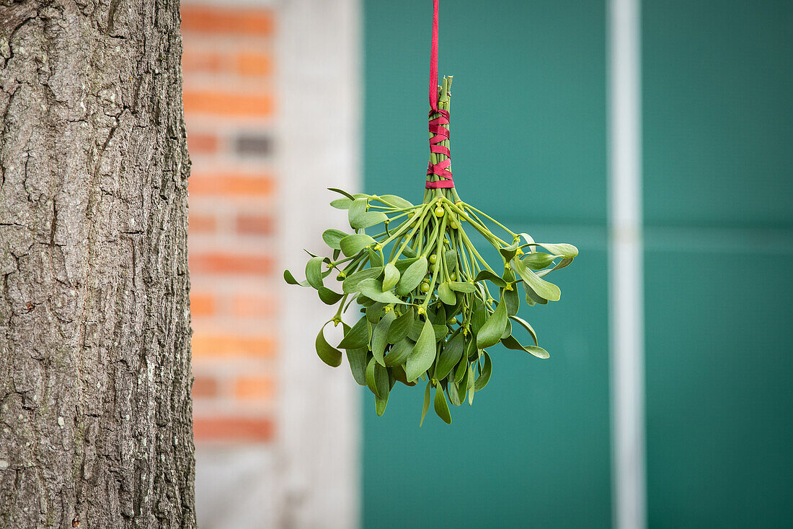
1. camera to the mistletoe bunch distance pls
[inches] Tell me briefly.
32.4 inches from the camera.
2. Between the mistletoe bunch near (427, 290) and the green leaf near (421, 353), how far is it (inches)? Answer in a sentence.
It's about 2.5 inches.
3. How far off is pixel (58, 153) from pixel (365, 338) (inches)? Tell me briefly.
About 12.5 inches apart.
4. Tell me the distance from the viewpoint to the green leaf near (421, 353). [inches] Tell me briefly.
31.2 inches from the camera.
